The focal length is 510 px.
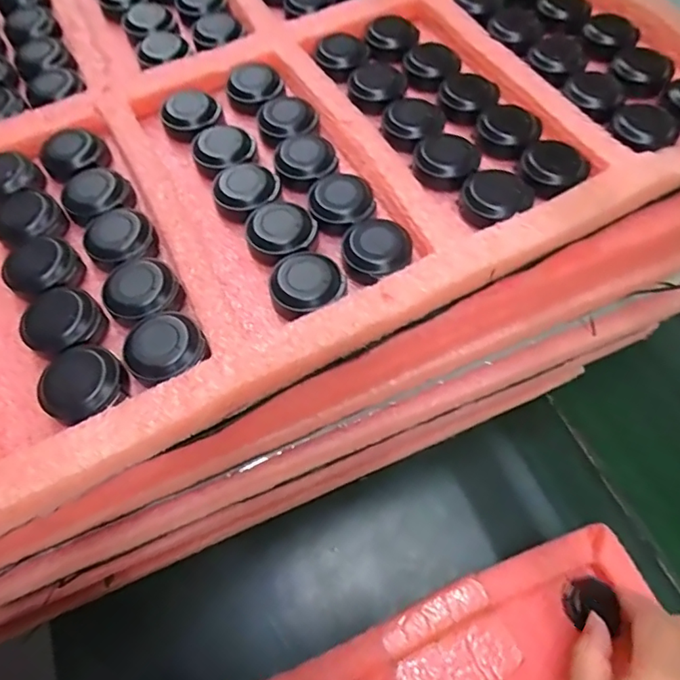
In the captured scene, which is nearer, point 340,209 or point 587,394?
point 340,209

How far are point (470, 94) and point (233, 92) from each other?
12.1 cm

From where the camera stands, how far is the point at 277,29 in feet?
0.936

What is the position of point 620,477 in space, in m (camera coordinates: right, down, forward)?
(0.212, 0.104, 0.386)

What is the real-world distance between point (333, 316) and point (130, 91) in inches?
6.95

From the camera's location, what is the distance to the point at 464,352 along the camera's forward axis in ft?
0.831

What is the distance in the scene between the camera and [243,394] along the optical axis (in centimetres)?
18.6

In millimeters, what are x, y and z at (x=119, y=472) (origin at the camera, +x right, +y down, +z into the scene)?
(-80, 48, 185)

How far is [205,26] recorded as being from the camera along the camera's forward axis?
287mm

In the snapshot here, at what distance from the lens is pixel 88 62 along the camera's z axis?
0.880ft

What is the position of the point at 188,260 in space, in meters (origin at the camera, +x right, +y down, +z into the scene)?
(-0.063, -0.033, 0.210)

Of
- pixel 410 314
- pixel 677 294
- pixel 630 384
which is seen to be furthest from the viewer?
pixel 630 384

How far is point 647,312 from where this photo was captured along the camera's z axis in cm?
30.5

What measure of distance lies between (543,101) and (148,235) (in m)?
0.198

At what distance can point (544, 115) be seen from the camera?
0.810 feet

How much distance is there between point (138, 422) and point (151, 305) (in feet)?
0.171

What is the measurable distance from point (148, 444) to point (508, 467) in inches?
12.13

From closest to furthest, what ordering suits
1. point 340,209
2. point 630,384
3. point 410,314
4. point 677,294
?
point 410,314
point 340,209
point 677,294
point 630,384

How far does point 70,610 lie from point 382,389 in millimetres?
284

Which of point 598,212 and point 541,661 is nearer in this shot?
point 598,212

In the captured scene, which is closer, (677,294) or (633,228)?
(633,228)

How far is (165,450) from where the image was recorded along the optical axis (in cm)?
18.8

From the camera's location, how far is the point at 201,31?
0.285 meters
